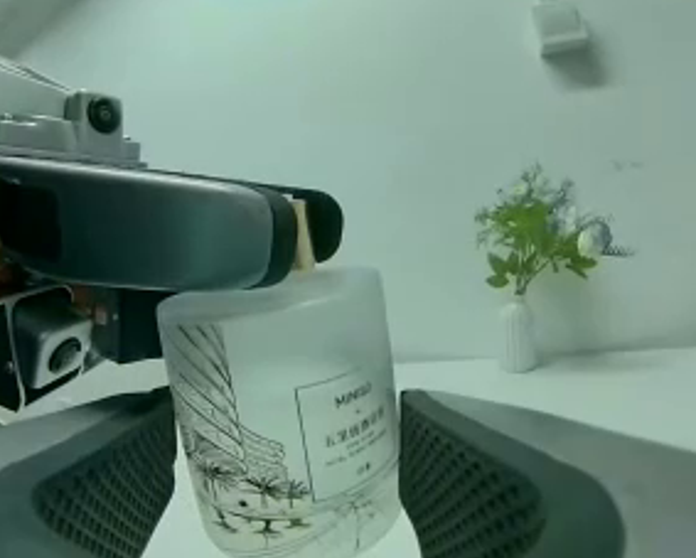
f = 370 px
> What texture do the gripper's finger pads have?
They have a grid of small dimples.
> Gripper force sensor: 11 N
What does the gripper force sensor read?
The gripper force sensor reads 11 N.
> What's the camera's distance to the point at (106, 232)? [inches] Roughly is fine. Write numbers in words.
Three inches
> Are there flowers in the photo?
Yes, there are flowers in a vase on the right.
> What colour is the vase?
White
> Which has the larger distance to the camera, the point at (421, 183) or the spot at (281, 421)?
The point at (421, 183)
